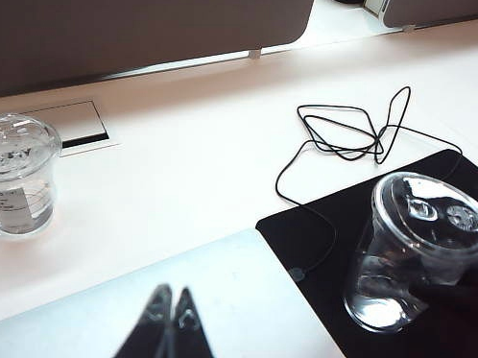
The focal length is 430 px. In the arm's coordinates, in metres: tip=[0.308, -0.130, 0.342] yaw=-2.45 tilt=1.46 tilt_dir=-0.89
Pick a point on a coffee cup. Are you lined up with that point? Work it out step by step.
Coffee cup: pixel (420, 251)
Going straight down, the gripper lands: below the image
Error right in the image ≈ 0.172 m
Error up in the image ≈ 0.160 m
Image right, in the arm's axes = (cos(yaw), sin(yaw)) = (cos(-2.45), sin(-2.45)) = (-0.770, -0.638)
Image up, in the arm's axes = (-sin(yaw), cos(yaw)) = (0.638, -0.770)
Move = error right · image right + error up · image up = 0.172 · (-0.770, -0.638) + 0.160 · (0.638, -0.770) = (-0.030, -0.233) m
New position = tip + move = (0.308, -0.130) + (-0.030, -0.233) = (0.278, -0.363) m
Distance to move = √((-0.030)² + (-0.233)²) = 0.235 m
Lined up (within 0.02 m)? 0.235 ≥ 0.02, so no
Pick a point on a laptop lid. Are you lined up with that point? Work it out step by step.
Laptop lid: pixel (267, 300)
Going straight down, the gripper lands: below the image
Error right in the image ≈ 0.076 m
Error up in the image ≈ 0.193 m
Image right, in the arm's axes = (cos(yaw), sin(yaw)) = (cos(-2.45), sin(-2.45)) = (-0.770, -0.638)
Image up, in the arm's axes = (-sin(yaw), cos(yaw)) = (0.638, -0.770)
Move = error right · image right + error up · image up = 0.076 · (-0.770, -0.638) + 0.193 · (0.638, -0.770) = (0.065, -0.197) m
New position = tip + move = (0.308, -0.130) + (0.065, -0.197) = (0.373, -0.327) m
Distance to move = √(0.065² + (-0.197)²) = 0.207 m
Lined up (within 0.02 m)? 0.207 ≥ 0.02, so no
